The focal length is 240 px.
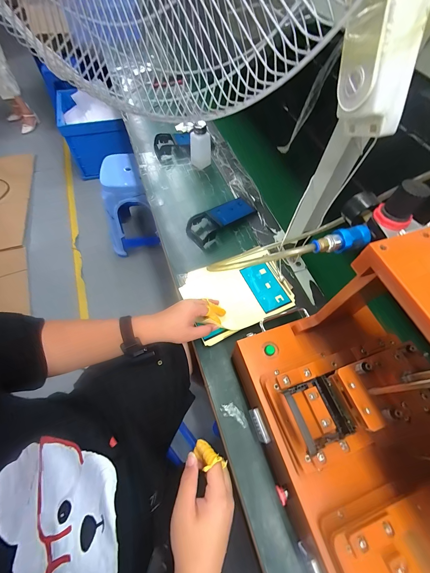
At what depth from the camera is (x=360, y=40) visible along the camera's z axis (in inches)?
10.61

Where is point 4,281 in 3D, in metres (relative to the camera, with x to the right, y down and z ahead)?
(-1.297, -0.032, 1.466)

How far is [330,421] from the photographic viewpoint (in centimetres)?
32.3

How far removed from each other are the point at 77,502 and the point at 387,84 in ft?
2.091

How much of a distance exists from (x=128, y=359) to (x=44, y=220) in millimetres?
1746

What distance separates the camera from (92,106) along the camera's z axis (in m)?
1.593

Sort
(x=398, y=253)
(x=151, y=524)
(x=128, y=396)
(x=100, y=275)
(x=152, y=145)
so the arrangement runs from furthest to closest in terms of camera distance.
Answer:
1. (x=100, y=275)
2. (x=152, y=145)
3. (x=128, y=396)
4. (x=151, y=524)
5. (x=398, y=253)

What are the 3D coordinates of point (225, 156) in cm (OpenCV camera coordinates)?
(3.7, -46.4, 84.8)

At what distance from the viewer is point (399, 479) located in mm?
315

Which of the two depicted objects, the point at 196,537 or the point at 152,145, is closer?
the point at 196,537

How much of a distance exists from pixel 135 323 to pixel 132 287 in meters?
1.186

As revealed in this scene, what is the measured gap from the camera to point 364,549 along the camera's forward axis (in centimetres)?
26.1

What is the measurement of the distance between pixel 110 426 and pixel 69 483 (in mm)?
115

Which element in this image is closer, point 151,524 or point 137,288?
point 151,524

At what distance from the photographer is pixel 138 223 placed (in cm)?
170.5

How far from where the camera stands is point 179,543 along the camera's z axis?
283 millimetres

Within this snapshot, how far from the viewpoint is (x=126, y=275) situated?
1531 millimetres

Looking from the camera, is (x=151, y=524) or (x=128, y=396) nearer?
(x=151, y=524)

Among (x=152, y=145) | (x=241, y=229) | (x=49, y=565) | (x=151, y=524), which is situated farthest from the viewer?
(x=152, y=145)

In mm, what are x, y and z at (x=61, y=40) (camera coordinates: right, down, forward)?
(-202, -326, 314)

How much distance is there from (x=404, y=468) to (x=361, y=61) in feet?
1.695

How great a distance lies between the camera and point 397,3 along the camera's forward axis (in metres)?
0.237

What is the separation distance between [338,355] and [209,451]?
9.59 inches
